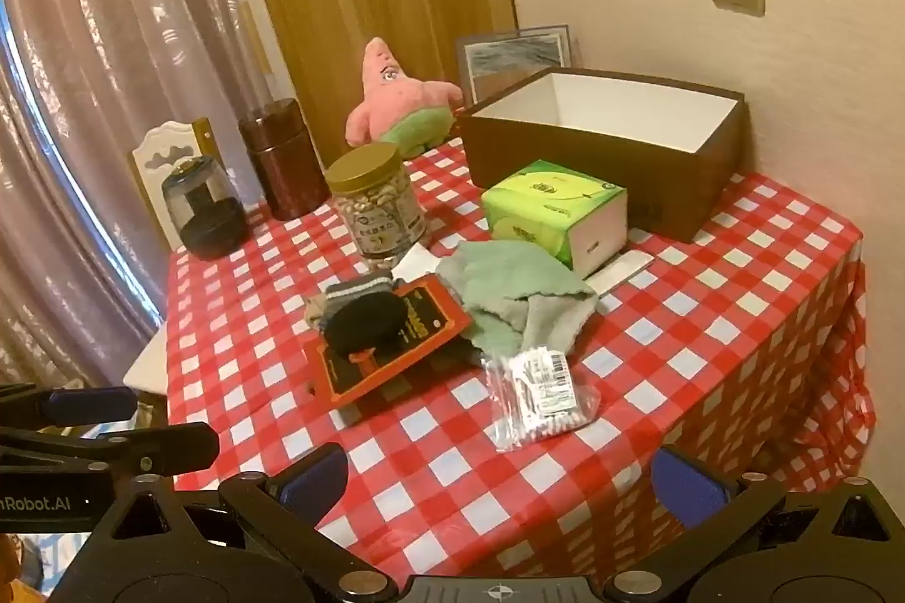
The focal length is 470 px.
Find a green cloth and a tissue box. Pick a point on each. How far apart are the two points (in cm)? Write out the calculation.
Green cloth: pixel (523, 302), depth ~ 43.1 cm
Tissue box: pixel (561, 209), depth ~ 44.5 cm
Difference across the image ~ 10.1 cm
Depth difference = 44.5 - 43.1 = 1.4 cm
Total distance = sqrt(difference across the image**2 + depth difference**2) = sqrt(10.1**2 + 1.4**2) = 10.2 cm
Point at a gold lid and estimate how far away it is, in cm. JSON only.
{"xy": [367, 167], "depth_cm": 49.4}
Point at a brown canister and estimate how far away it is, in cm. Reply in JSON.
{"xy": [276, 136], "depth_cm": 63.7}
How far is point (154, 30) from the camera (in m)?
0.967
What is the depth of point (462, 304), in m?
0.440
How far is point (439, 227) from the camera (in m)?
0.618
